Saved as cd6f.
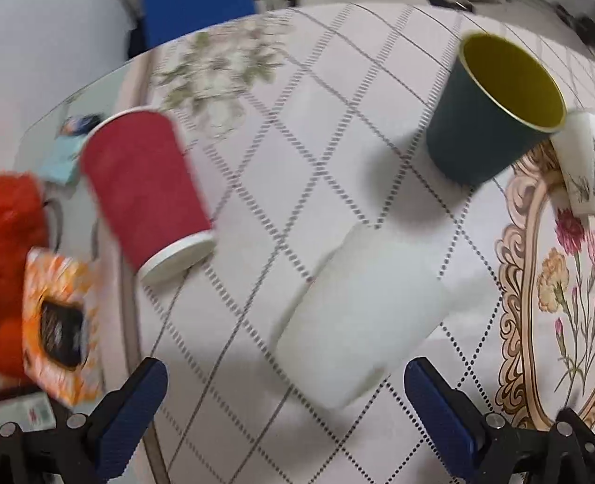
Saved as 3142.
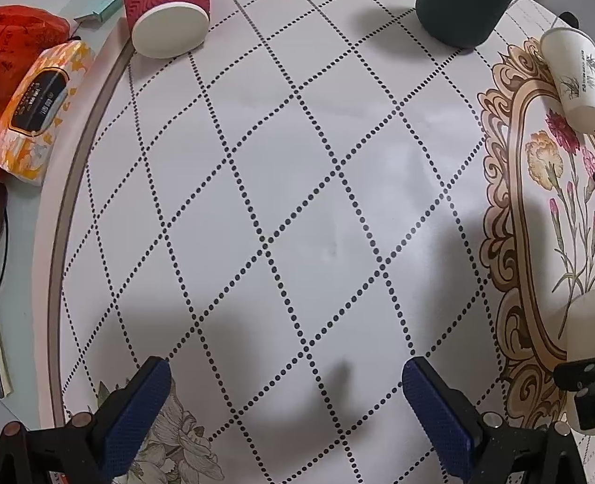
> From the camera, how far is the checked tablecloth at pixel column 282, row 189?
8.4 inches.
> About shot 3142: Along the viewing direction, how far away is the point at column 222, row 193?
8.5 inches.
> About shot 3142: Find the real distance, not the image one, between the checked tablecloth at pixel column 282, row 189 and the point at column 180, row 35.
7.5 inches.
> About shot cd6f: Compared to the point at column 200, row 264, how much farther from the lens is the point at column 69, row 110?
3.1 inches.
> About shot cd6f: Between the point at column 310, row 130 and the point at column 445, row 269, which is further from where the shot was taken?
The point at column 310, row 130.
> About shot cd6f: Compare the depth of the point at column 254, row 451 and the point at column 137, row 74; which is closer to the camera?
The point at column 254, row 451.
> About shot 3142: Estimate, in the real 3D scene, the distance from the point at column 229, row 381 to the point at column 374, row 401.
4.4 inches.
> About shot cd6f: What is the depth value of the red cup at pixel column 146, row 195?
7.9 inches.
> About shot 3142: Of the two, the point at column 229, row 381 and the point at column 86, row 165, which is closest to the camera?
The point at column 229, row 381.
